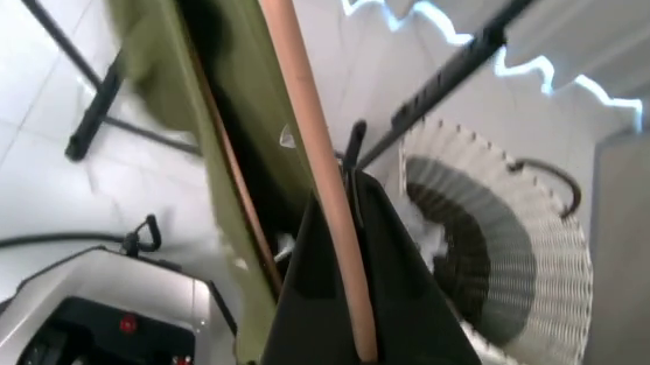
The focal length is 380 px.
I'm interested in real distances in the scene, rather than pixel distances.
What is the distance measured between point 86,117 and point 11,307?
52.0 cm

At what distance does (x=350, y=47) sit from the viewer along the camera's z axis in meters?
1.247

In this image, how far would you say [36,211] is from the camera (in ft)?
3.137

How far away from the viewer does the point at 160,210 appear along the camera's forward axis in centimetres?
102.0

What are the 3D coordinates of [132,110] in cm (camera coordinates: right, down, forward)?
(-54.5, -20.5, 105.5)

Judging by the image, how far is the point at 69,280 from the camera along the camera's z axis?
0.725 m

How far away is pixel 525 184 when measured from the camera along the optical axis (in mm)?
762

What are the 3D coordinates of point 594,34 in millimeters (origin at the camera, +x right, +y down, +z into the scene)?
(794, -437, 1140)

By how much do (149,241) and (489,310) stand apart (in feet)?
2.947

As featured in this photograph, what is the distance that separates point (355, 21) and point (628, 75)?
0.927 metres

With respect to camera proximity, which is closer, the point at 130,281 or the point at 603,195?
the point at 130,281

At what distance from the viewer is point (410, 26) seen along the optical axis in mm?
1305

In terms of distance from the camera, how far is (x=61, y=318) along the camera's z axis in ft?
2.320

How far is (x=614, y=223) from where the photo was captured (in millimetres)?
1234

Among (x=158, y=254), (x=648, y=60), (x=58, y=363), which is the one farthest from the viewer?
(x=648, y=60)

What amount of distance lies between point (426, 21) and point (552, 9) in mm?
374

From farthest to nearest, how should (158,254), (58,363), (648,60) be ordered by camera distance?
(648,60)
(158,254)
(58,363)

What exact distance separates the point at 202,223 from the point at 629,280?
1.259 meters

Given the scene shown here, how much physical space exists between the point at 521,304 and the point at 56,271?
0.998 m

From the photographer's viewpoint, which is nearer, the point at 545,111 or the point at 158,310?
the point at 158,310

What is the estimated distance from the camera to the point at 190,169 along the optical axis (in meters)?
1.059

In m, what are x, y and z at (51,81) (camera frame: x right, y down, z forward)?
(-0.766, -0.285, 1.034)

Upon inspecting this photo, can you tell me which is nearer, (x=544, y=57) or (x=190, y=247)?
(x=190, y=247)
